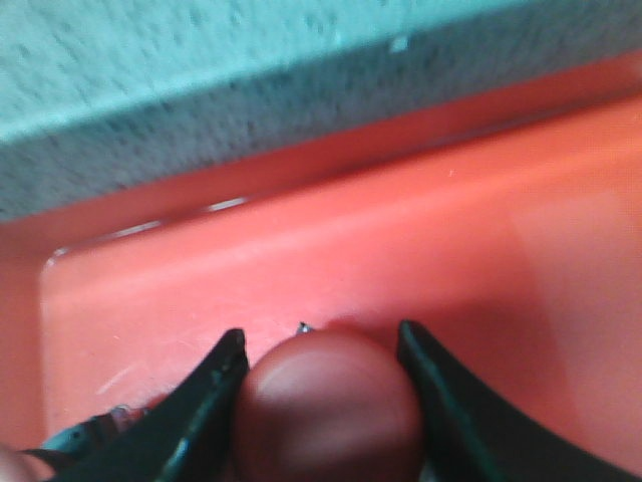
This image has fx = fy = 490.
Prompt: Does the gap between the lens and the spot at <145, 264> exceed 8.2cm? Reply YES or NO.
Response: YES.

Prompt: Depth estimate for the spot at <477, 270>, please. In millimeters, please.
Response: Somewhere near 180mm.

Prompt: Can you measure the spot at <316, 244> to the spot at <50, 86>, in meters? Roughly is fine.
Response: About 0.10m apart.

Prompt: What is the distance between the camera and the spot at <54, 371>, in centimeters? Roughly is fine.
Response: I'd say 19cm.

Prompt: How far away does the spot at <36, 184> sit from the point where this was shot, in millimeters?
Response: Depth: 135mm.

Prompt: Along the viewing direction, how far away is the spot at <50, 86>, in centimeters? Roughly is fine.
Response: Roughly 11cm from the viewpoint.

